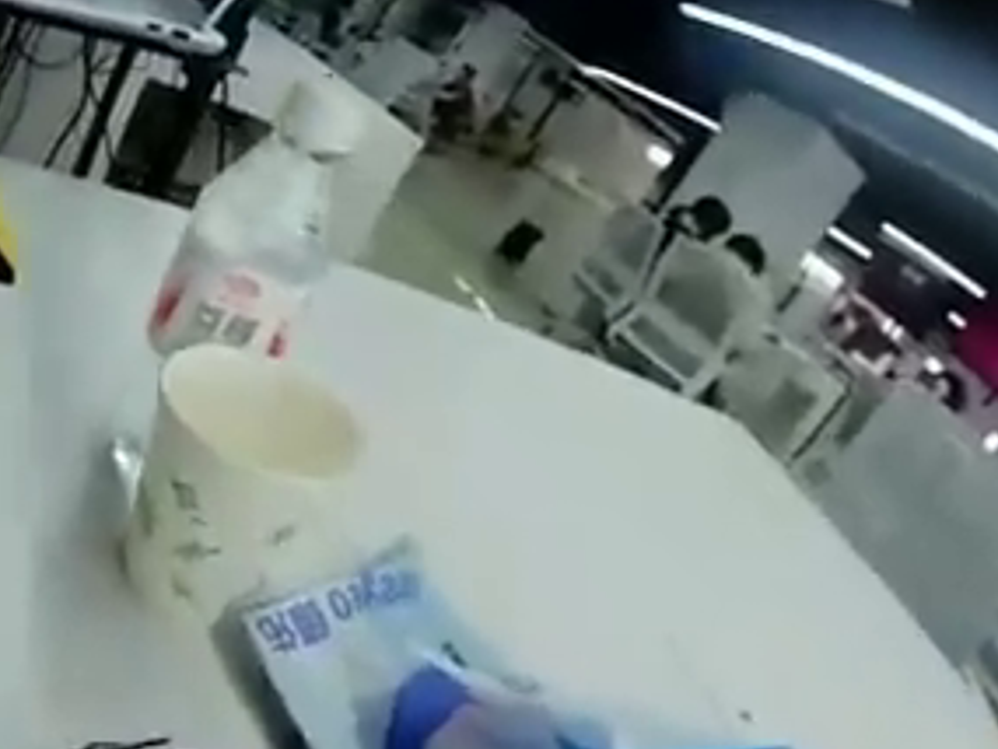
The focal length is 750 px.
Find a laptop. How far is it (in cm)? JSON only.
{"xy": [169, 8], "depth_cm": 53.1}
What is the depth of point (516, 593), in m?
0.394
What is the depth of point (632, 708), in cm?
36.4
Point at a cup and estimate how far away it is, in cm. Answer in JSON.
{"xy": [246, 421], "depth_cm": 26.4}
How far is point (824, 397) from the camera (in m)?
3.326
